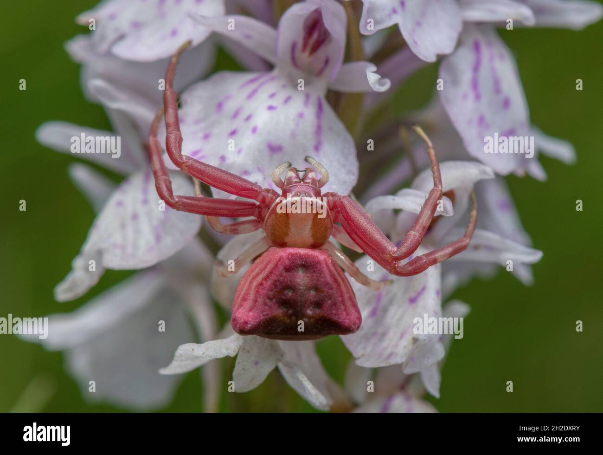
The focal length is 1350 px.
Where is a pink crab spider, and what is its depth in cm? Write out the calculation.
Position in the image: (295, 239)
Edge pixels: (150, 164), (418, 273)
Size in pixels = sqrt((418 - 150)^2 + (273 - 164)^2) = 289 px
Physical size: about 1.4 cm
Depth = focal length * physical size / size in pixels = 1350 * 1.4 / 289 = 6.5 cm
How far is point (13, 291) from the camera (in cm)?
9.4
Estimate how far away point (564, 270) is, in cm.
9.9
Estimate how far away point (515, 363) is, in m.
0.097
